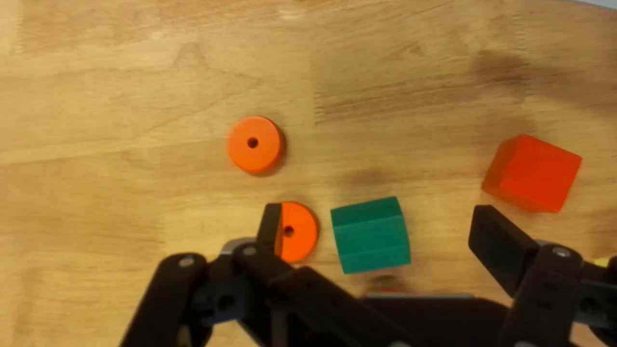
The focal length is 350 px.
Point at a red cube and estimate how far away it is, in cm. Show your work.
Location: (534, 173)
Opposite edges: (517, 207), (544, 141)
Span in pixels = √((544 − 517)² + (207 − 141)²) = 71 px
Actual span ≈ 4.0 cm
Depth = focal length × actual span / span in pixels = 350 × 4.0 / 71 = 19.7 cm
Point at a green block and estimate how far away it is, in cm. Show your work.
Location: (371, 236)
Opposite edges: (335, 243), (407, 229)
Span in pixels = √((407 − 335)² + (243 − 229)²) = 73 px
Actual span ≈ 3.8 cm
Depth = focal length × actual span / span in pixels = 350 × 3.8 / 73 = 18.2 cm
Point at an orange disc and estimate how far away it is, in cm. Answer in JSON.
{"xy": [301, 231], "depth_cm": 21.5}
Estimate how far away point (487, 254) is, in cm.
14.6
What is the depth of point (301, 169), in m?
0.231
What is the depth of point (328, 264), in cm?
22.4
